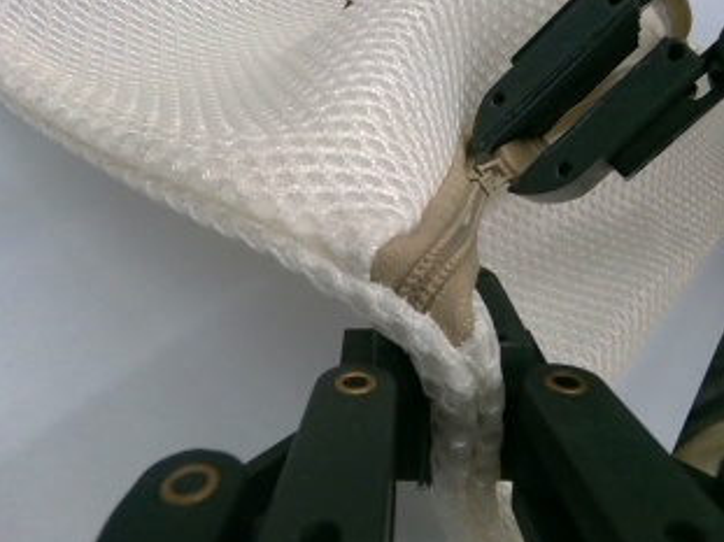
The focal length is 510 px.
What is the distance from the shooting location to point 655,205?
0.18 metres

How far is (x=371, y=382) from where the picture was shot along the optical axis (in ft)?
0.22

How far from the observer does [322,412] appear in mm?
61

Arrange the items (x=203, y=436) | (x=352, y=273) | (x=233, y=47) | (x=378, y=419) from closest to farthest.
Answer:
(x=378, y=419)
(x=352, y=273)
(x=203, y=436)
(x=233, y=47)

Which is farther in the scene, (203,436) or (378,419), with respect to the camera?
(203,436)

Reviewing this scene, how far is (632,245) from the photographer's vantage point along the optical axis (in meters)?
0.16

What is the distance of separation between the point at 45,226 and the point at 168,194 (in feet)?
0.17

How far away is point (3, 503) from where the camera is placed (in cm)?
9.2

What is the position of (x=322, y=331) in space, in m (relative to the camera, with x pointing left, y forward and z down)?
(0.009, 0.117, 0.014)

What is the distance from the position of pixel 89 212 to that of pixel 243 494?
0.10 m

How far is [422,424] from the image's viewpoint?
0.254 ft

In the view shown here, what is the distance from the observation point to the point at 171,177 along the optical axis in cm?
8.5

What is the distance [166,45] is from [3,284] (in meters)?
0.07

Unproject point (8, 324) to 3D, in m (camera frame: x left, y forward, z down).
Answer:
(0.073, 0.107, 0.011)

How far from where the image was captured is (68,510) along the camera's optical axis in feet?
0.31

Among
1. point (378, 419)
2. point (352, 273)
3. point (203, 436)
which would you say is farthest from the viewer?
point (203, 436)

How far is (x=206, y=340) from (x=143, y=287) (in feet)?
0.06

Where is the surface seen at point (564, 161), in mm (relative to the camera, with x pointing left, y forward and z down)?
(-37, 91, -20)

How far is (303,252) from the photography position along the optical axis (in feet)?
0.27

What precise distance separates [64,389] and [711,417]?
261 millimetres

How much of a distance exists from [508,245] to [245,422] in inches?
3.40

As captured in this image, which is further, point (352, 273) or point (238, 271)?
point (238, 271)
